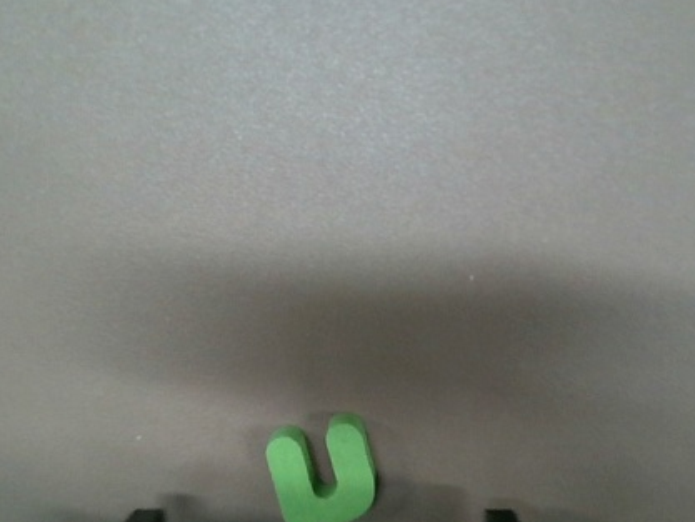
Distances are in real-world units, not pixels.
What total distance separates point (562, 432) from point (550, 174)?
0.062 meters

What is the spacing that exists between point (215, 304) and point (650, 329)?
0.103 metres

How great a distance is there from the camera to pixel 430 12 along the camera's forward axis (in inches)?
5.67

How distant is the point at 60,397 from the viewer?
16.1cm

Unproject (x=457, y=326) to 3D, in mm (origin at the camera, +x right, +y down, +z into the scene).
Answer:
(26, 15, 152)

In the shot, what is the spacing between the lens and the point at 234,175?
15.1 centimetres

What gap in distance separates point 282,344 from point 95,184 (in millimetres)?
58

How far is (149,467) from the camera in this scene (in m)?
0.161

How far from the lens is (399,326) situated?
15.3 centimetres

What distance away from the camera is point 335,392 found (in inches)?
6.15

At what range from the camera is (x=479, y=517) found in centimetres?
15.7

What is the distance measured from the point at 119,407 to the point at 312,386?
0.049 meters

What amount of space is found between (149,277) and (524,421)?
0.317ft

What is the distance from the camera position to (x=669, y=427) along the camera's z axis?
0.496 feet

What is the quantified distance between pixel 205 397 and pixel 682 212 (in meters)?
0.121

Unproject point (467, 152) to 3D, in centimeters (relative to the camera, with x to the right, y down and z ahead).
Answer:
(2.7, -2.4, 14.7)

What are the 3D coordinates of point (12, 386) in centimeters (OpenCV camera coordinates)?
(-8.3, 3.1, 16.1)

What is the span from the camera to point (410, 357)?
0.154m
